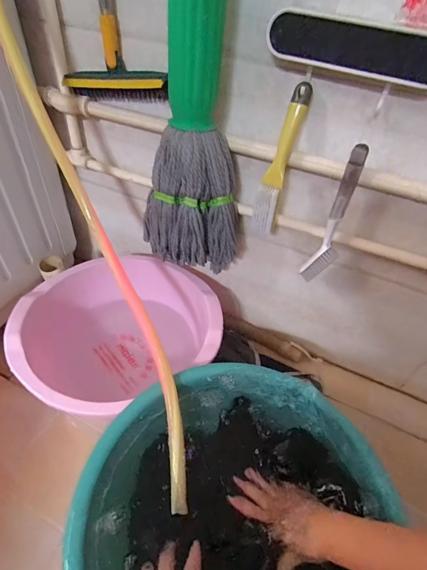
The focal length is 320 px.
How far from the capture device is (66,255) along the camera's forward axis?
0.802 metres

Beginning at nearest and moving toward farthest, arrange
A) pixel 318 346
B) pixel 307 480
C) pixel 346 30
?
1. pixel 346 30
2. pixel 307 480
3. pixel 318 346

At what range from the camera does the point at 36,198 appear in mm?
668

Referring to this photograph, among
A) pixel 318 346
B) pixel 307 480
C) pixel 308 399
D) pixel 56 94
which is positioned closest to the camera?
pixel 307 480

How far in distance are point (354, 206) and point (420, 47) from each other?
22.6 cm

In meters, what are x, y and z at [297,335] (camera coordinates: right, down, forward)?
(0.207, 0.126, 0.785)

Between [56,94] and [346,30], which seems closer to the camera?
[346,30]

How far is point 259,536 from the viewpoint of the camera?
1.361 feet

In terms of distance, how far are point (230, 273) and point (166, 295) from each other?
163 millimetres

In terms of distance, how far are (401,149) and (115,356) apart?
67.7cm

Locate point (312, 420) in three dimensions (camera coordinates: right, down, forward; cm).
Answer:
(15.9, 21.6, 50.7)

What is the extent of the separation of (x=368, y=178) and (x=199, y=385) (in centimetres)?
41.9

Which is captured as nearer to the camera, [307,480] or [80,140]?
[307,480]

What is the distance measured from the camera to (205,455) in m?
0.465

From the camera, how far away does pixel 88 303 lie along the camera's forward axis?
0.733m

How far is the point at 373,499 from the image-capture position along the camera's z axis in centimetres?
43.7

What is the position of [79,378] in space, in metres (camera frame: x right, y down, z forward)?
(-0.264, 0.185, 0.625)

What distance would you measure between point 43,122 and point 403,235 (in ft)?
2.034

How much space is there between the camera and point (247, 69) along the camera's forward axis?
47.7 cm

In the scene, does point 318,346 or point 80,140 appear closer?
point 80,140

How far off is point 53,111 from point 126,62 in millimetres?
188

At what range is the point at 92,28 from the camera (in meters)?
0.563

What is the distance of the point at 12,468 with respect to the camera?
590 millimetres
